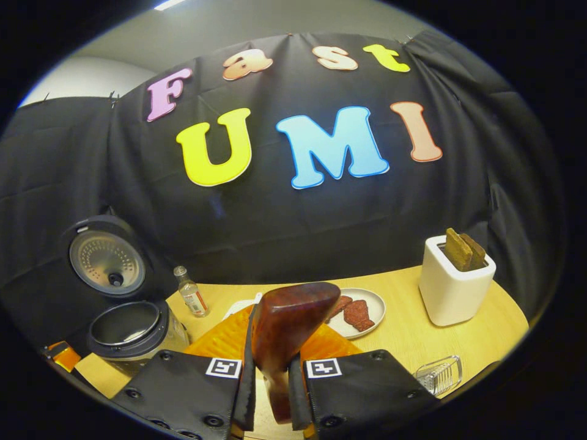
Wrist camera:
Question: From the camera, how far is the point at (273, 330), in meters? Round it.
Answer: 0.06

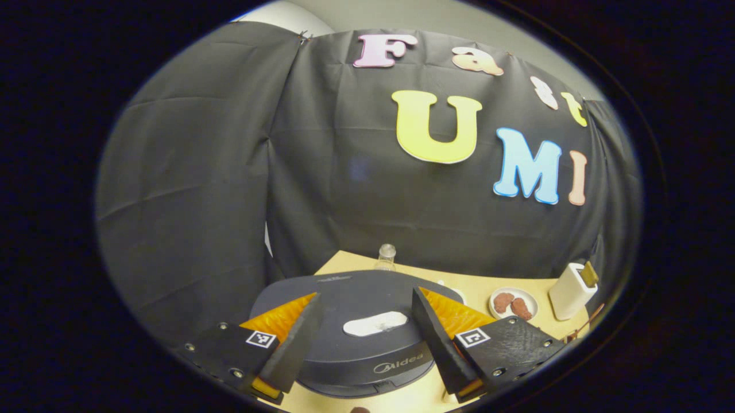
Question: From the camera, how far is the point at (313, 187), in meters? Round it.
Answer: 0.73

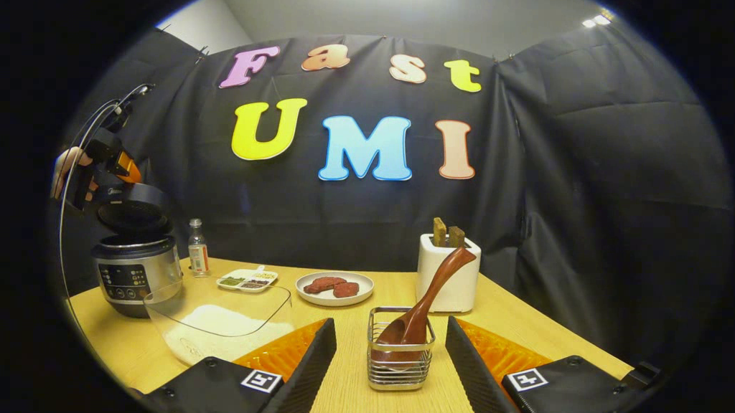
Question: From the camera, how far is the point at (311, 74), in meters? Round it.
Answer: 0.87

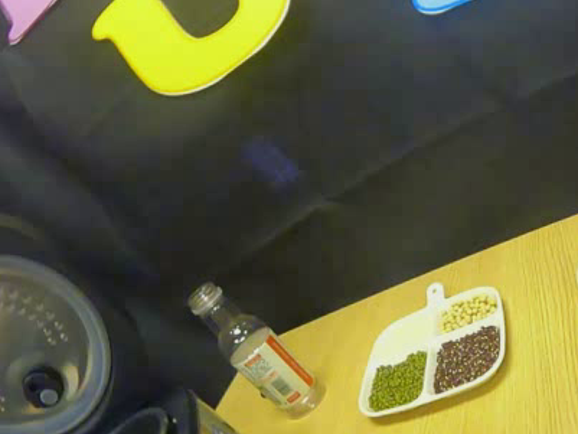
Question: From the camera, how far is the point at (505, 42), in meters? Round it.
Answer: 0.51

